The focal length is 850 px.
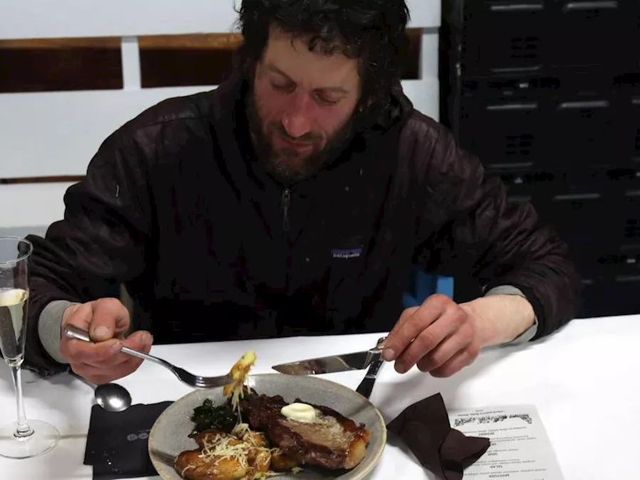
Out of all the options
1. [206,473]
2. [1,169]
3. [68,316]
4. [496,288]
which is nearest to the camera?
[206,473]

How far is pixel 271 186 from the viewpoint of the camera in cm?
146

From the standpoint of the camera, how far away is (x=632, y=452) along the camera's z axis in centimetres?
107

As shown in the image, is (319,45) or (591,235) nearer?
(319,45)

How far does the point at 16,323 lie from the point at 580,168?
1900 mm

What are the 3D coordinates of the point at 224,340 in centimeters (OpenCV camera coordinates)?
(-17, 18, 151)

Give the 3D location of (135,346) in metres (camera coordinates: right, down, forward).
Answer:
(-0.24, 0.14, 1.11)

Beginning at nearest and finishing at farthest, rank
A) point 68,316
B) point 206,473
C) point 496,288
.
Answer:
point 206,473 < point 68,316 < point 496,288

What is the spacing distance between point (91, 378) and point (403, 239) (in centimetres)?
70

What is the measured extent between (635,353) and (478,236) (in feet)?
1.20

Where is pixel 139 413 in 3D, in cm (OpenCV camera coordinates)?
(-24, 23, 114)

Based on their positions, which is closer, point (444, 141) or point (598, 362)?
point (598, 362)

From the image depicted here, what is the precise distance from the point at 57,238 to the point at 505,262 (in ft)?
2.58

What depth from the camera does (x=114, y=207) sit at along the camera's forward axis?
1450mm

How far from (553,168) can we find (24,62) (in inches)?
68.1

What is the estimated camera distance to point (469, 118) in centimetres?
244

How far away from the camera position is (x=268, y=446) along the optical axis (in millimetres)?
1040

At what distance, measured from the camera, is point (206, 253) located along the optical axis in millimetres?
1547

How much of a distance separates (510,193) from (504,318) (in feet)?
4.24

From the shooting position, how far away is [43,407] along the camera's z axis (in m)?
1.16

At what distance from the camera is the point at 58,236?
1.41 metres

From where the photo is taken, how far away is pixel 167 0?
242 cm

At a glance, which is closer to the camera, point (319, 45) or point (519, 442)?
point (519, 442)
